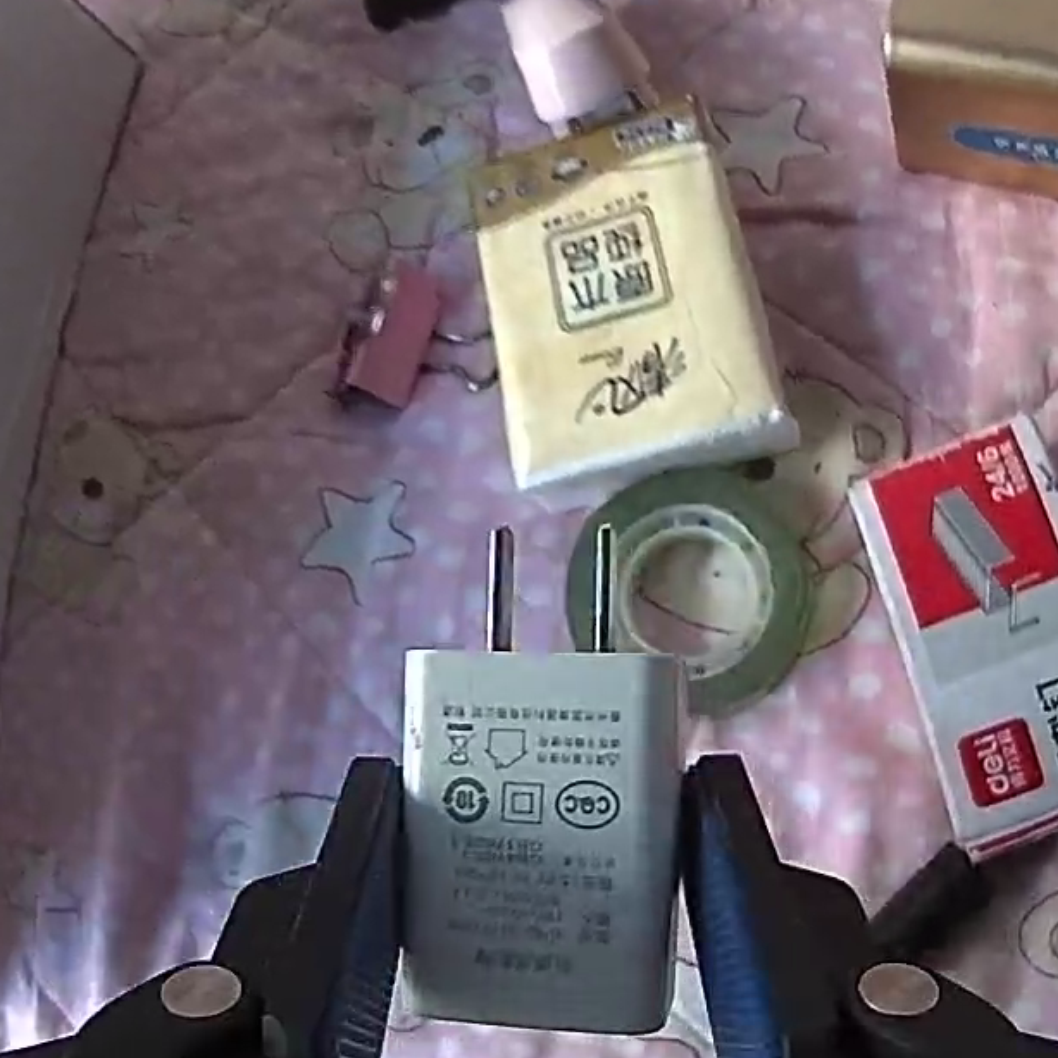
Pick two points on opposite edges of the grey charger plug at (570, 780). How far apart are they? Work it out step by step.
Real span ≈ 2.9 cm
Endpoints: (403, 774), (677, 784)
Span in the image = √((677 - 403)² + (784 - 774)²) = 274 px
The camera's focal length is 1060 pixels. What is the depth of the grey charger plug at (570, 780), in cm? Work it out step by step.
Distance = focal length · real span / span in the image = 1060 · 2.9 / 274 = 11.2 cm
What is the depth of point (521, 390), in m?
0.21
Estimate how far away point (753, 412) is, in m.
0.19
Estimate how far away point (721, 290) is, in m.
0.20
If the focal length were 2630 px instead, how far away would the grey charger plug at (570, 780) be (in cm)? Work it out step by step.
Distance = focal length · real span / span in the image = 2630 · 2.9 / 274 = 27.8 cm
